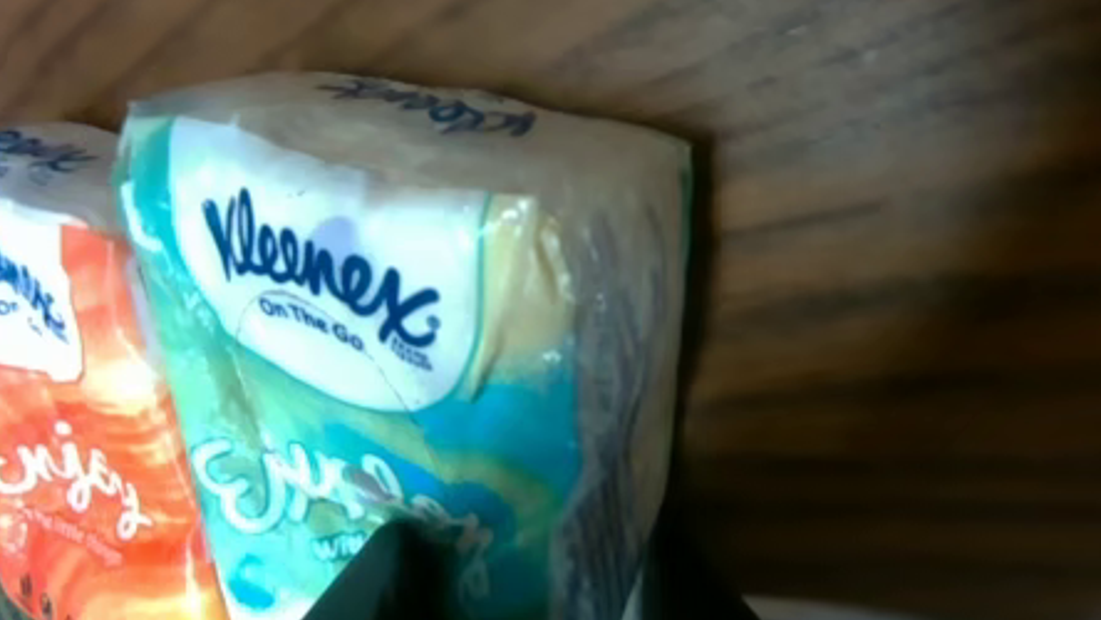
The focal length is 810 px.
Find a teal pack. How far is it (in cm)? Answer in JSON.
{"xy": [410, 241], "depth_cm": 6.7}
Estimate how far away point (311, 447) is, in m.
0.08
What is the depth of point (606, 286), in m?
0.07
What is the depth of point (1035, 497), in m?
0.07
